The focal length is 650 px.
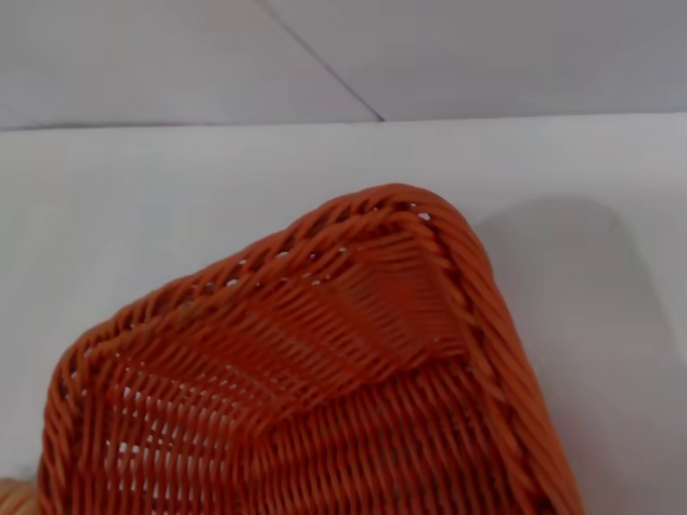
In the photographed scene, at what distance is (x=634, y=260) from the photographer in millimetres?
289

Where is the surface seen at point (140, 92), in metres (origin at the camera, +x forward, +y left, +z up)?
(0.432, 0.132, 0.108)

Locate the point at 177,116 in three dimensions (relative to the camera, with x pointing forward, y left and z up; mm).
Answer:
(456, 115, 98)

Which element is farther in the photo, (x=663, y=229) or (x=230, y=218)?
(x=230, y=218)

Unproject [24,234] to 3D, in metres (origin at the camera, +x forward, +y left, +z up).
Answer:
(0.526, 0.251, 0.018)

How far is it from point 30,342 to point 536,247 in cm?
35.9

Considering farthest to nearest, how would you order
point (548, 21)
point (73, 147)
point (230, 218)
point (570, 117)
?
point (73, 147)
point (230, 218)
point (570, 117)
point (548, 21)

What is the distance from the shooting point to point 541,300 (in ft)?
0.990

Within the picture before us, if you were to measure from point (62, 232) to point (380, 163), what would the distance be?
27.5 cm

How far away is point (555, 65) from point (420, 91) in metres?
0.072

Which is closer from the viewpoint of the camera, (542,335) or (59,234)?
(542,335)

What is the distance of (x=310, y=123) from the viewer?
1.337 feet

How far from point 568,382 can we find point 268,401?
144mm

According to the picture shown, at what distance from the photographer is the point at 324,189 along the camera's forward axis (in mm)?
380

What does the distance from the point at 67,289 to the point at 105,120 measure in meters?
0.129

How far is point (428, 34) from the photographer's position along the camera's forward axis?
0.284 meters

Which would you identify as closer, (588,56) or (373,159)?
(588,56)

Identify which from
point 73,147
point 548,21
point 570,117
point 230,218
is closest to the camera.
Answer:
point 548,21

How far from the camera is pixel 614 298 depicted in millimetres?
287

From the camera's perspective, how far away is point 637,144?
304 mm

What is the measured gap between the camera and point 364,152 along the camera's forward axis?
14.87 inches

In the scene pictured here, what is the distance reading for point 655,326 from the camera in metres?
0.275

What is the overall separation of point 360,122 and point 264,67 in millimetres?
66
